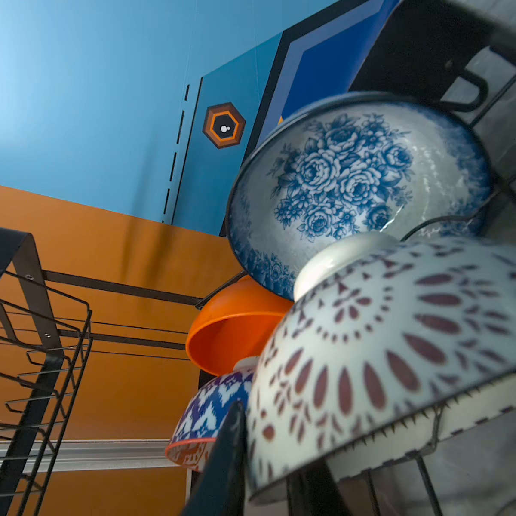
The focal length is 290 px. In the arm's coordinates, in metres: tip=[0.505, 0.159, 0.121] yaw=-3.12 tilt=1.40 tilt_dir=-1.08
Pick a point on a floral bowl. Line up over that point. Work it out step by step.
Floral bowl: at (373, 162)
Spot straight below the gripper: (484, 424)
Gap right in the image ≈ 0.022 m (measured in the arm's xy plane; from this camera angle, the point appears left of the landing spot)
Gap up in the image ≈ 0.119 m
Image right, in the arm's axes = (cos(yaw), sin(yaw)) = (cos(-3.12), sin(-3.12)) = (-1.000, -0.022)
Image up, in the arm's axes = (-sin(yaw), cos(yaw)) = (0.022, -1.000)
Move = gap right × image right + gap up × image up = 0.022 × (-1.000, -0.022) + 0.119 × (0.022, -1.000) = (-0.019, -0.119) m
Target = tip + move = (0.505, 0.159) + (-0.019, -0.119) = (0.486, 0.040) m
Distance to move = √((-0.019)² + (-0.119)²) = 0.121 m
Lined up already (within 0.02 m)? 0.121 ≥ 0.02, so no
